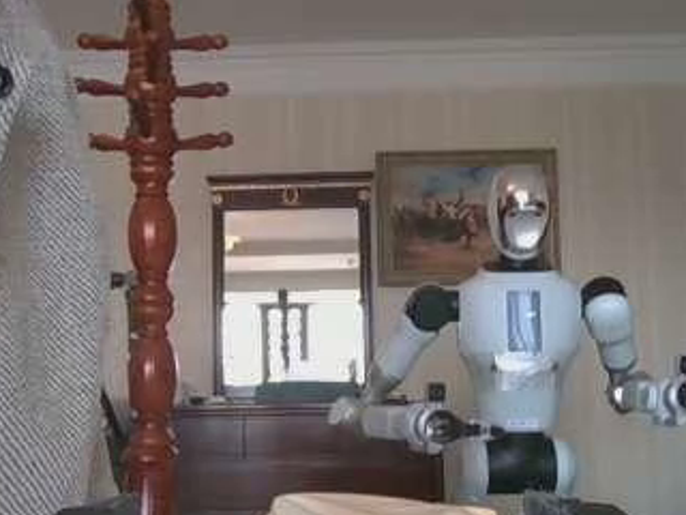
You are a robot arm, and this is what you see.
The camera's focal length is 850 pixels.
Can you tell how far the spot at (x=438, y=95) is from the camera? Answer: 397 cm
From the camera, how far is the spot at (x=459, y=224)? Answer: 387 cm
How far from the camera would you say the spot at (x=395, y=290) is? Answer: 381 cm
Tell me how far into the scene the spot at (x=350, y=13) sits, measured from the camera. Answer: 365 cm
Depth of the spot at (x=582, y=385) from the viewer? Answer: 378 cm
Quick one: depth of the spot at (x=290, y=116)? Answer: 394 cm
